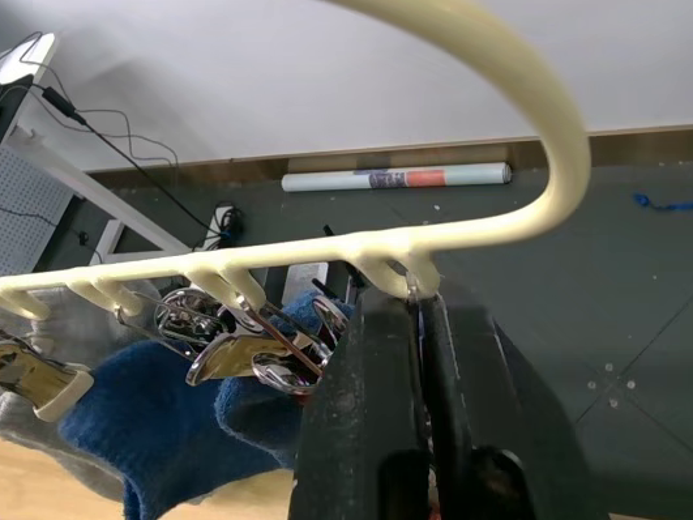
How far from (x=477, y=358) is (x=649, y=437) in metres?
0.951

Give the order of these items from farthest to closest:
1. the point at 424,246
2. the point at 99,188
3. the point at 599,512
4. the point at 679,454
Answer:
the point at 99,188, the point at 679,454, the point at 424,246, the point at 599,512

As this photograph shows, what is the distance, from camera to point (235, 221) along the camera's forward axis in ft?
4.486

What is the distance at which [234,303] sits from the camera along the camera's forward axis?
9.8cm

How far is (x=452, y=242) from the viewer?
0.082 metres

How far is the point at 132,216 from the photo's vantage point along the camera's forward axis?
3.995 feet

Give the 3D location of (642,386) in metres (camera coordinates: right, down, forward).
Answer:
(0.514, 0.218, 0.865)

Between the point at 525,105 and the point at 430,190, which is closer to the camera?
the point at 525,105

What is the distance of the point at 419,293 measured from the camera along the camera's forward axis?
83 mm

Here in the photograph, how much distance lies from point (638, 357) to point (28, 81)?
122.0cm

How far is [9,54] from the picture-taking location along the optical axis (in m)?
1.038

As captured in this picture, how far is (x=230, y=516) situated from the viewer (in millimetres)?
355

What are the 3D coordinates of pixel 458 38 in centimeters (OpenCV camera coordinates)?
(1.4, -2.8, 6.3)

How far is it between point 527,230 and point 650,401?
948 millimetres

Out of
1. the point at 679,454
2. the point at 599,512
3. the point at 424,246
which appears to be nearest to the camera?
the point at 599,512

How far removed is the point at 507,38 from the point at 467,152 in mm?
1126

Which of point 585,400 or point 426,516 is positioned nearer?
point 426,516

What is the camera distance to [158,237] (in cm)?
127.5

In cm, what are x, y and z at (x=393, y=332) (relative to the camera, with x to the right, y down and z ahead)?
(0.7, 1.0, 7.4)

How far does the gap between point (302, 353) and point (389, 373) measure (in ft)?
0.124

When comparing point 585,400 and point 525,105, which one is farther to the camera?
point 585,400

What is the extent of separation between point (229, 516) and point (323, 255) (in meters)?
0.325

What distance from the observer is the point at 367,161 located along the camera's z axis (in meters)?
1.264
